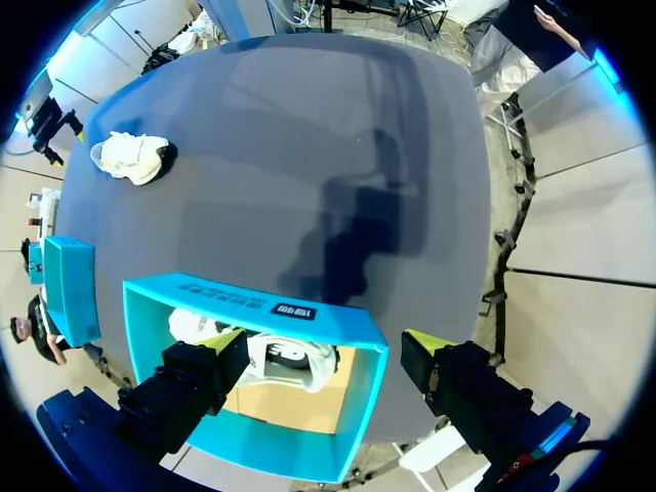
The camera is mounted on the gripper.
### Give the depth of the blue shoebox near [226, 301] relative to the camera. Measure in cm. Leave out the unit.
26.0

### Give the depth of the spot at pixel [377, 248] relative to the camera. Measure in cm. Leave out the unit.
34.3

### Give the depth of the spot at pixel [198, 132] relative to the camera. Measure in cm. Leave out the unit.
35.3

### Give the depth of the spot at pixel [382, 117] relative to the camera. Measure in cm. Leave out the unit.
34.4

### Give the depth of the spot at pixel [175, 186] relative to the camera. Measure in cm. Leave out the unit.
35.3

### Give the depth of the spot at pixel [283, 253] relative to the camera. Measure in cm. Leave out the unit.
34.7

